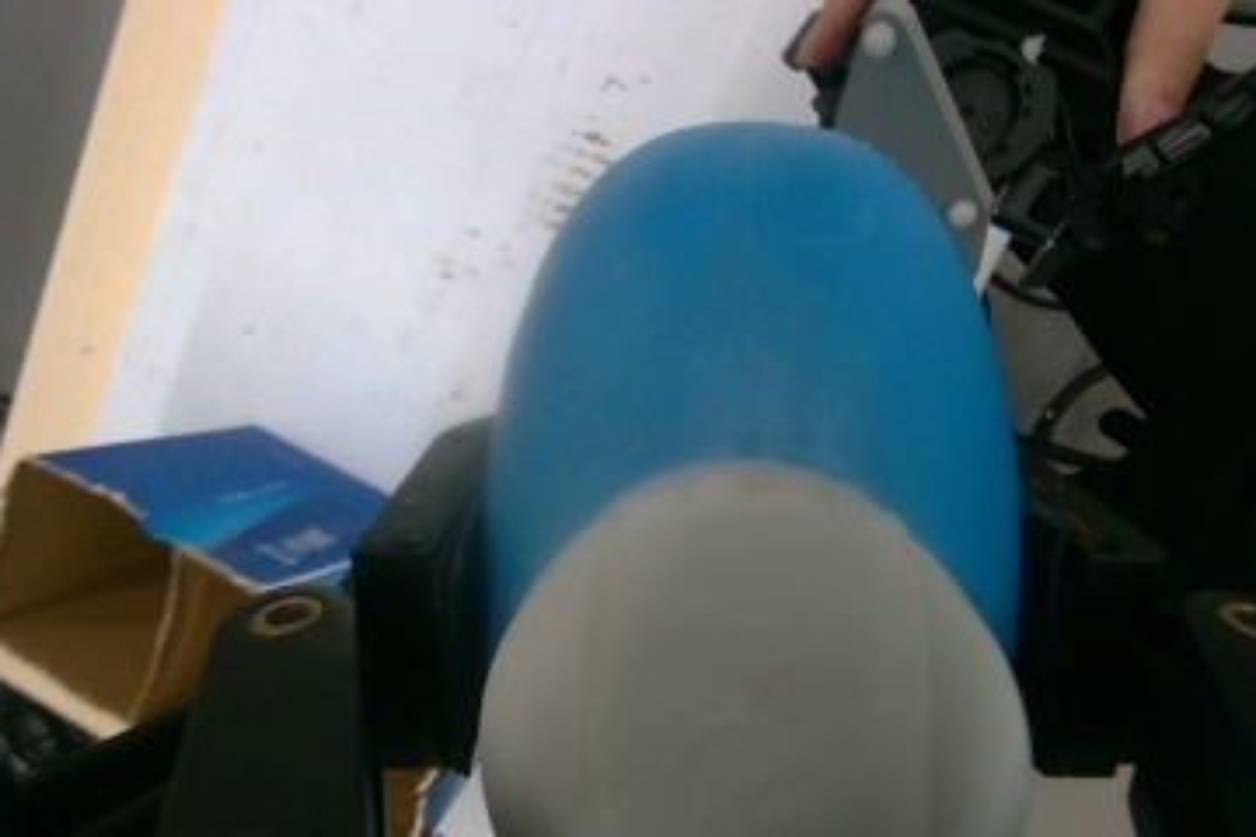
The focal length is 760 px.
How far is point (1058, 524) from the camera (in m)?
0.075
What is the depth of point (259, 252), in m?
0.501
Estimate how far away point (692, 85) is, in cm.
43.8
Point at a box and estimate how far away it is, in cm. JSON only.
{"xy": [155, 528], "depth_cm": 35.2}
